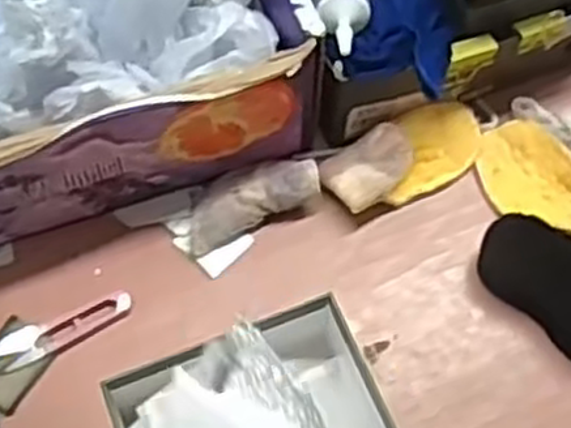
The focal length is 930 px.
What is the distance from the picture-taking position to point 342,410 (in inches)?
23.19

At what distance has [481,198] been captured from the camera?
0.738 meters

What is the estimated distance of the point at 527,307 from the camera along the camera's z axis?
68.7 cm

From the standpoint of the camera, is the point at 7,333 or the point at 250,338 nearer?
the point at 250,338

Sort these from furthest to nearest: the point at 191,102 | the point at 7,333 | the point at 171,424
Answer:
the point at 7,333 → the point at 191,102 → the point at 171,424

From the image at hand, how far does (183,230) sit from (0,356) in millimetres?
159

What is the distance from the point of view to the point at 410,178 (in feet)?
2.379

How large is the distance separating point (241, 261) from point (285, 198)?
2.30 inches

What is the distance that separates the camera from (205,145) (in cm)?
69.0

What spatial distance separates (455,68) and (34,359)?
0.373 meters

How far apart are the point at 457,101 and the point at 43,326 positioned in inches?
14.17

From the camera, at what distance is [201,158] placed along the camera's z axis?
0.695 meters

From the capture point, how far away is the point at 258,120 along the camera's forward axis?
26.77 inches

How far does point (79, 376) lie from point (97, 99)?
0.202m

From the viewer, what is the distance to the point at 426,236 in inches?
28.56

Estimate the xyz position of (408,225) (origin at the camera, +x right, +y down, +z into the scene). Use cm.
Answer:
(9.8, 0.9, 73.6)

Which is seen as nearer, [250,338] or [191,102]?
[250,338]

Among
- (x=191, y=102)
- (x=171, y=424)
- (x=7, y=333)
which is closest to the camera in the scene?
(x=171, y=424)

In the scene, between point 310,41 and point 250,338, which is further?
point 310,41

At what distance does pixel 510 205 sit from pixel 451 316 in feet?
0.350

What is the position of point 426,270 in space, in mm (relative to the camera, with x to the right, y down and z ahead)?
(108, 44, 705)

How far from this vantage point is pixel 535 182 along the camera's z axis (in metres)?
0.730

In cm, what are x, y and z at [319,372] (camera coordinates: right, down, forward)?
(2.3, 10.9, 63.6)
